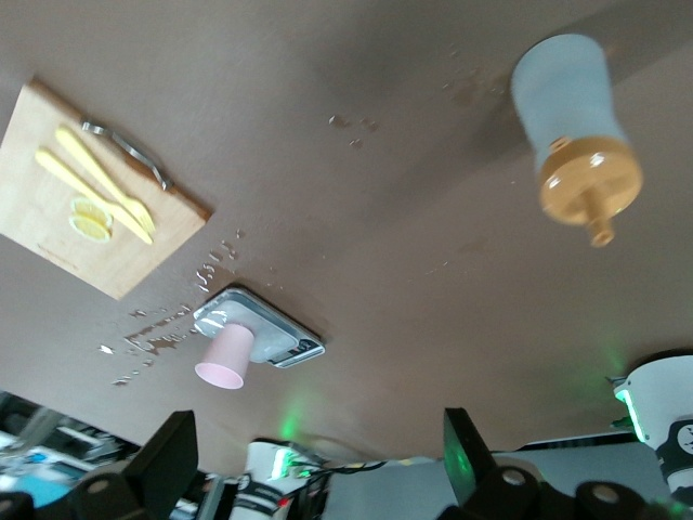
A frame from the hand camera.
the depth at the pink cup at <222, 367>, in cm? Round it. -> 61 cm
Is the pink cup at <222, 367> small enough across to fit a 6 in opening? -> yes
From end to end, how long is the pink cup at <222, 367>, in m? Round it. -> 0.10 m
